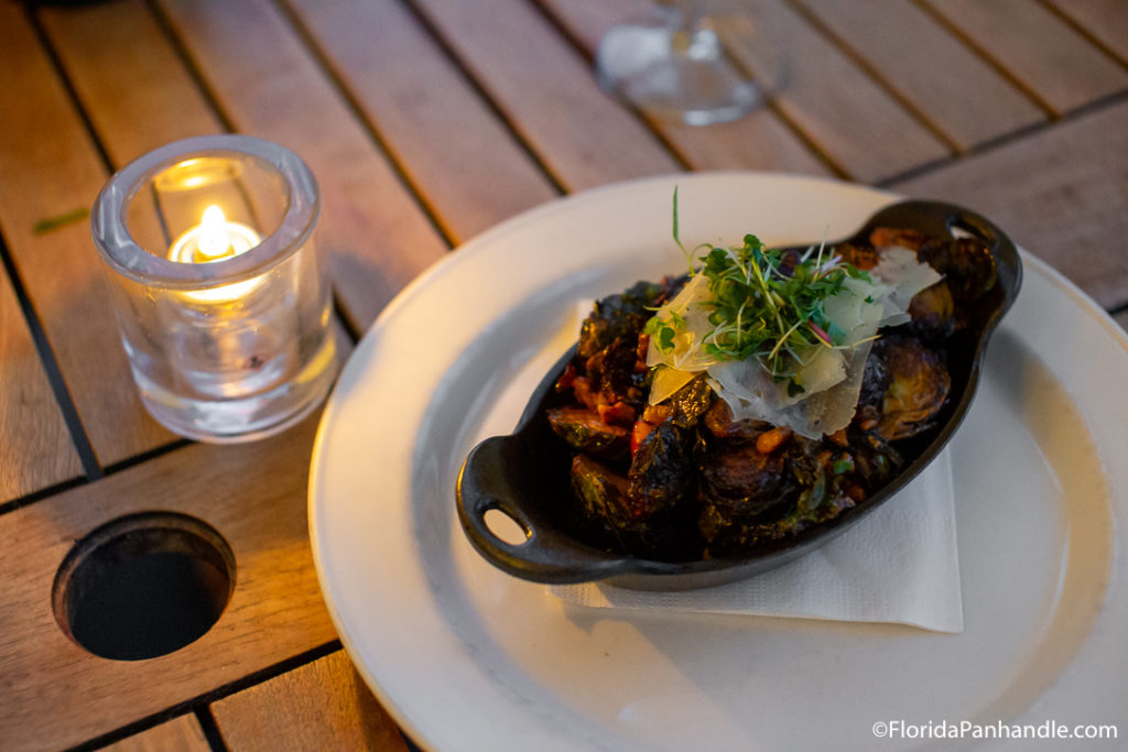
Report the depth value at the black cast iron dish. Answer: 493 mm.
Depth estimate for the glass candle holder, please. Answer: 495 mm.
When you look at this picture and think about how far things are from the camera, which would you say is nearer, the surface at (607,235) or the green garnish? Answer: The green garnish.
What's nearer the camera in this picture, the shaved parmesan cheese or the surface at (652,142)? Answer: The shaved parmesan cheese.
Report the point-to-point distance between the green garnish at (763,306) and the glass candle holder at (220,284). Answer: 174 mm.
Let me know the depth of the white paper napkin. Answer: 493 mm.
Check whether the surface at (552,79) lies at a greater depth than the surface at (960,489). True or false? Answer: True.
